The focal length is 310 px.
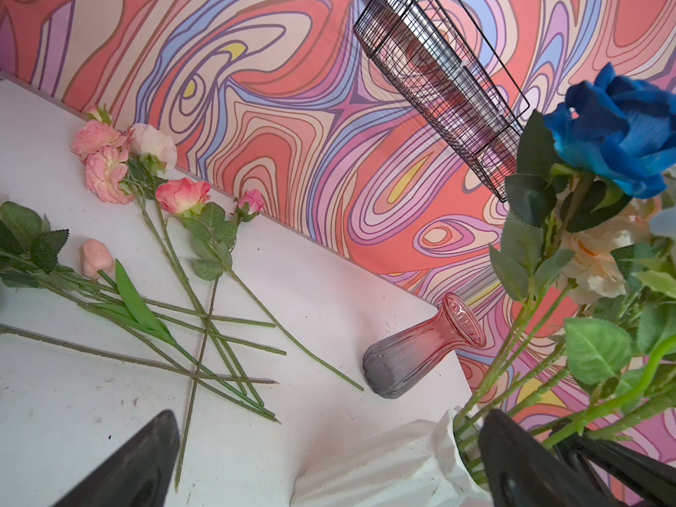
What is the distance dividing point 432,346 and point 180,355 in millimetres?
395

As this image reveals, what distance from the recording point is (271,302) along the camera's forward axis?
55.6 centimetres

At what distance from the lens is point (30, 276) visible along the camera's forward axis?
312mm

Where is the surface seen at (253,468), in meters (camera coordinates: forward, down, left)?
(0.378, 0.248, 0.104)

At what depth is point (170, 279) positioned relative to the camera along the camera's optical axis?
1.470 feet

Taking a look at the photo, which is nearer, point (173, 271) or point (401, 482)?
point (401, 482)

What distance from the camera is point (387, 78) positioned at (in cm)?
57.2

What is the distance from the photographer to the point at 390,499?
0.293m

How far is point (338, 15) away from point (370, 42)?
6.7cm

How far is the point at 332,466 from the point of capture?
361mm

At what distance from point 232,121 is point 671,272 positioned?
0.626m

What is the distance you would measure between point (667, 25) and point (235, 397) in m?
0.980

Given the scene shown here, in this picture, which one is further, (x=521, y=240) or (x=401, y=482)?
(x=401, y=482)

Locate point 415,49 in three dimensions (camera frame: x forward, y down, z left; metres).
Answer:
(0.549, -0.336, -0.136)

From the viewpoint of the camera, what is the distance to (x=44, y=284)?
32.9 centimetres

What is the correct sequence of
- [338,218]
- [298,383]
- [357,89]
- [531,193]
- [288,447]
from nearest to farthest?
[531,193] → [288,447] → [298,383] → [357,89] → [338,218]

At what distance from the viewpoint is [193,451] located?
13.61 inches

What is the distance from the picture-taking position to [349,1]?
1.663 feet

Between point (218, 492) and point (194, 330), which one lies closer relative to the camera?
point (218, 492)

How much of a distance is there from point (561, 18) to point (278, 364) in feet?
2.491

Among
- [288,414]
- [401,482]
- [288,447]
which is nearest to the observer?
[401,482]

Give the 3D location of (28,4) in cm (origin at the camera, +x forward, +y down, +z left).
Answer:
(44.3, -34.3, 45.7)

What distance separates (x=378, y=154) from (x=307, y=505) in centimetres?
59.9
